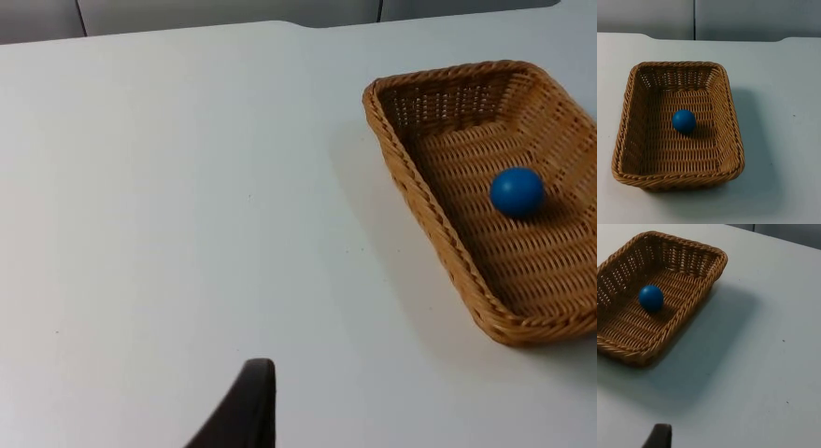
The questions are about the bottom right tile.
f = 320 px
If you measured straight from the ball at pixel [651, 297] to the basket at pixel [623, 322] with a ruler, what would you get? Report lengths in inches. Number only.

2.6

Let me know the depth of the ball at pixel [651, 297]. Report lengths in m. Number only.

0.549

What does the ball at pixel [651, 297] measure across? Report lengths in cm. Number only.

4.3

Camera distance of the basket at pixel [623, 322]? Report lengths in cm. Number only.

56.1

